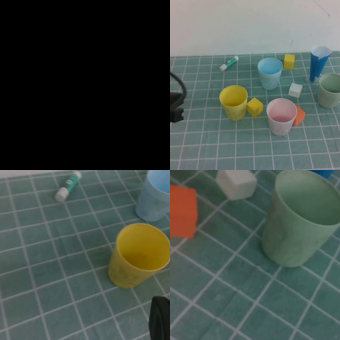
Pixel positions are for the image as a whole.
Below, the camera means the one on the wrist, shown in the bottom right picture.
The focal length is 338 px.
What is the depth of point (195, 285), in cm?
33.6
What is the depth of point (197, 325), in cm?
31.4
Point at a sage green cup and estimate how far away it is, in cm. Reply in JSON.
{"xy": [303, 220], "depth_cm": 31.9}
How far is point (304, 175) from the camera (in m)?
0.362
